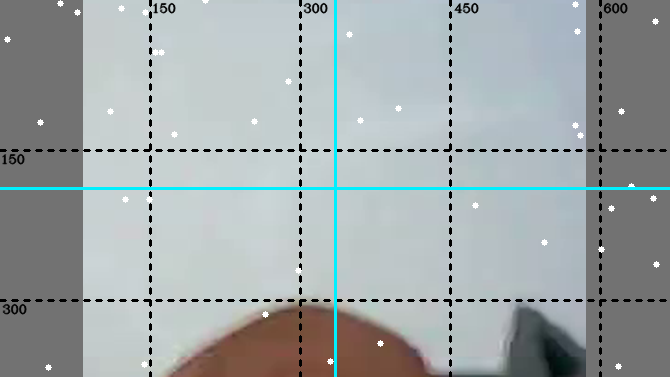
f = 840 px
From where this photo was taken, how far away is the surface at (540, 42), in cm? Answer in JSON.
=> {"estimate_cm": 17.5}
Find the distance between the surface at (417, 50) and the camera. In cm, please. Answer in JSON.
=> {"estimate_cm": 18.2}
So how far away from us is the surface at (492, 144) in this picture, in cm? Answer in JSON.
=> {"estimate_cm": 18.5}
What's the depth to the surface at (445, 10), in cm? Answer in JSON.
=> {"estimate_cm": 17.7}
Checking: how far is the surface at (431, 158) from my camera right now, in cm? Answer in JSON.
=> {"estimate_cm": 18.9}
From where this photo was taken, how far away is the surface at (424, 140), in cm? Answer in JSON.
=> {"estimate_cm": 18.8}
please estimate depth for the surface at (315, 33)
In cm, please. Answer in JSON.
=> {"estimate_cm": 18.6}
